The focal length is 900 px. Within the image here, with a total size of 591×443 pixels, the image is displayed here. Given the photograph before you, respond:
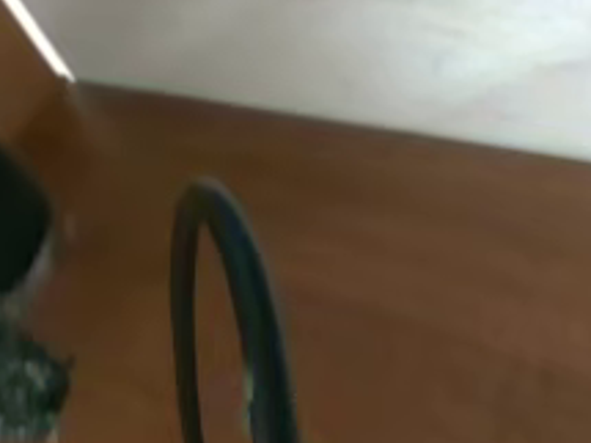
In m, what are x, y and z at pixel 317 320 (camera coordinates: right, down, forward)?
(0.014, 0.065, 0.579)

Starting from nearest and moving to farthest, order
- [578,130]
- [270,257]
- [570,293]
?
[570,293] < [578,130] < [270,257]

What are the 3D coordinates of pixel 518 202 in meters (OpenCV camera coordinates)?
(0.145, -0.011, 0.586)

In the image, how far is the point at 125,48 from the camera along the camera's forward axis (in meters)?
0.849

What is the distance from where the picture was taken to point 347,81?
2.240 feet

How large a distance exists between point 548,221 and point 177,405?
0.262 metres

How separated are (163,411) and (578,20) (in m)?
0.346

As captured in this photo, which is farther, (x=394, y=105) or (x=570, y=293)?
(x=394, y=105)

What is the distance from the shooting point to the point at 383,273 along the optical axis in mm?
587

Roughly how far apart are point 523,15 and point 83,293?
1.250 feet

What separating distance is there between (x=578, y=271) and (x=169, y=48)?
1.410 feet

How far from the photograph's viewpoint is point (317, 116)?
0.739 meters

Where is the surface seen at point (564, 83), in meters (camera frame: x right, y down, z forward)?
(0.165, -0.083, 0.558)

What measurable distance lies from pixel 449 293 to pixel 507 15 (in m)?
0.169

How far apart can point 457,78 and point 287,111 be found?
189 millimetres

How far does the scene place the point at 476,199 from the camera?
23.72 inches

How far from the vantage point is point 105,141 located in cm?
83.9

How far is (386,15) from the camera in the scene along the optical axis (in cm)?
60.5

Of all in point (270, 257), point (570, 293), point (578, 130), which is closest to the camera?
point (570, 293)

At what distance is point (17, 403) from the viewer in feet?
0.583

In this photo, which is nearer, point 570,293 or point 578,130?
point 570,293

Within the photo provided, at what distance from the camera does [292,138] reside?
72.9cm
